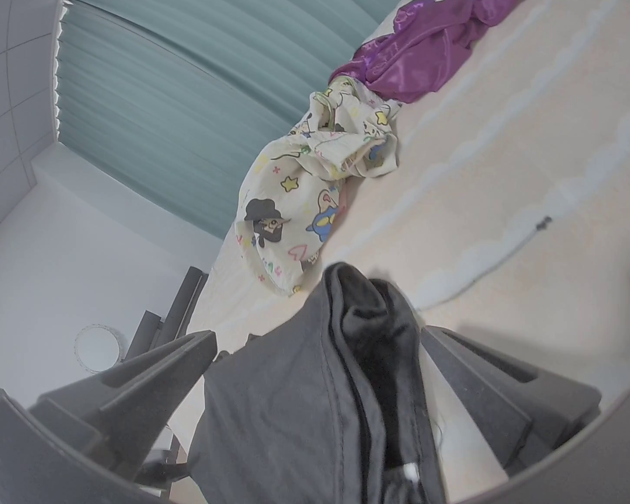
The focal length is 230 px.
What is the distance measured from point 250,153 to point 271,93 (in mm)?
532

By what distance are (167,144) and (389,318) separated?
7.461 feet

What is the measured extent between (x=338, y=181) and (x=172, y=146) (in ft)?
6.877

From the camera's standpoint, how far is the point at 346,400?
0.361ft

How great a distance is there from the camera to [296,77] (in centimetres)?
121.6

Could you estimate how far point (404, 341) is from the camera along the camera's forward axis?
0.118m

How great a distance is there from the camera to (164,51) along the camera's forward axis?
102.1 centimetres

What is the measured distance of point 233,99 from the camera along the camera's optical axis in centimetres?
133.6

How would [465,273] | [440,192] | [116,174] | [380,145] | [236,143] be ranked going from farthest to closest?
[116,174] > [236,143] > [380,145] > [440,192] > [465,273]

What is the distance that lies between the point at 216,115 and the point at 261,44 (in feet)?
2.082

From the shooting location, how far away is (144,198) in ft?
7.093

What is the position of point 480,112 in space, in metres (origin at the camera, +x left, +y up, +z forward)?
(-0.131, 0.104, 0.130)

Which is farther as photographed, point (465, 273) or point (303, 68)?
point (303, 68)

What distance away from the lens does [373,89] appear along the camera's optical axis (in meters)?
0.243

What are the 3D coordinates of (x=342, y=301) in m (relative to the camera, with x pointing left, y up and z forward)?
(-0.016, -0.029, 0.131)

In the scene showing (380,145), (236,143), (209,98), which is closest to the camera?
(380,145)

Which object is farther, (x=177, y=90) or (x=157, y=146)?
(x=157, y=146)

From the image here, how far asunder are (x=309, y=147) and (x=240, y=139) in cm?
168.4

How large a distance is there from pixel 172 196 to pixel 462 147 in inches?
104.13

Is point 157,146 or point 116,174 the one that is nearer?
point 157,146

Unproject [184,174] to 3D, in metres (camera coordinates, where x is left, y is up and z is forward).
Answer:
(1.277, 0.719, 1.909)

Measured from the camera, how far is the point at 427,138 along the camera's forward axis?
177 millimetres

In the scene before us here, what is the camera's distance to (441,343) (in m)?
0.075
